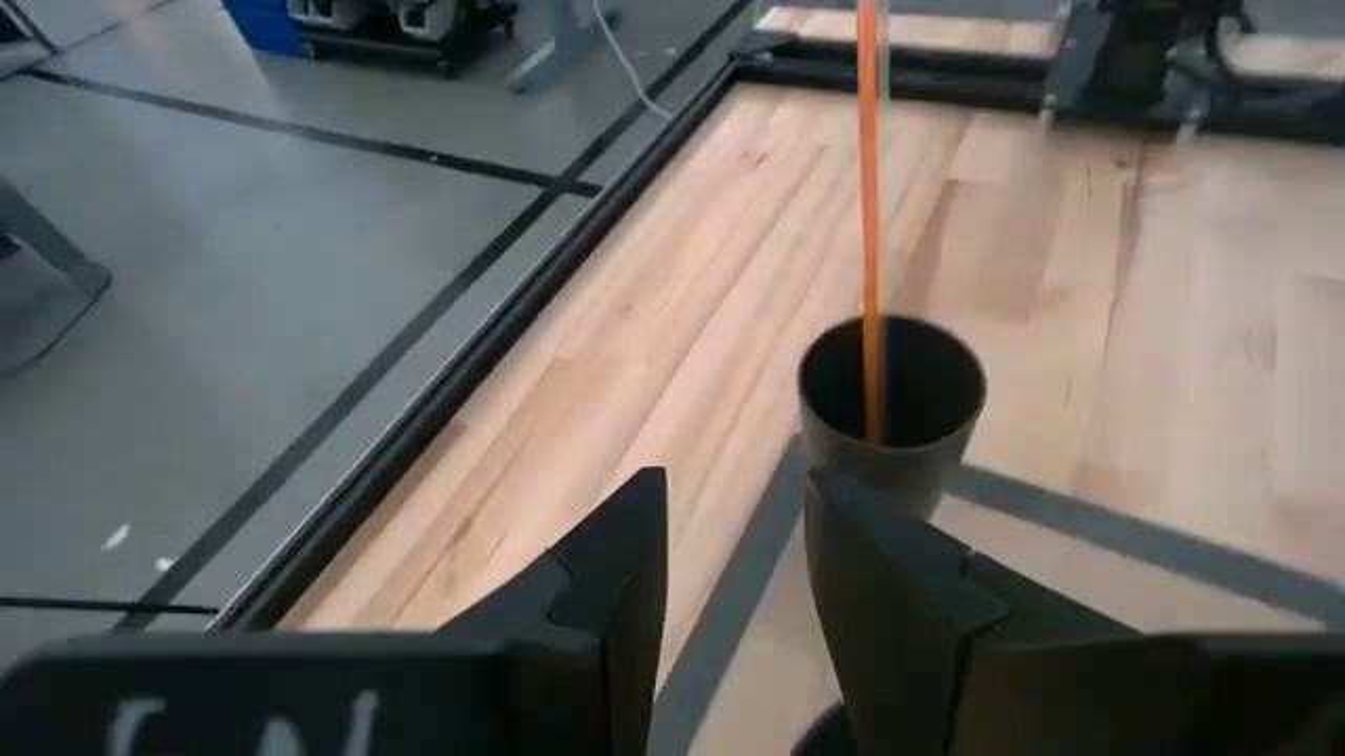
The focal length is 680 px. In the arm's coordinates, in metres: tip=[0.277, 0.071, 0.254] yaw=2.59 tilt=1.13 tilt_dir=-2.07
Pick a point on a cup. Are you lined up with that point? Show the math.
Cup: at (894, 410)
Spot straight below the gripper: below the picture
Gap right in the picture ≈ 0.076 m
Gap up in the picture ≈ 0.159 m
Picture right, in the arm's axes = (cos(yaw), sin(yaw)) = (cos(2.59), sin(2.59)) = (-0.852, 0.524)
Picture up, in the arm's axes = (-sin(yaw), cos(yaw)) = (-0.524, -0.852)
Move = gap right × picture right + gap up × picture up = 0.076 × (-0.852, 0.524) + 0.159 × (-0.524, -0.852) = (-0.148, -0.096) m
New position = tip + move = (0.277, 0.071) + (-0.148, -0.096) = (0.129, -0.025) m
Distance to move = √((-0.148)² + (-0.096)²) = 0.176 m
Lined up (within 0.02 m)? 0.176 ≥ 0.02, so no
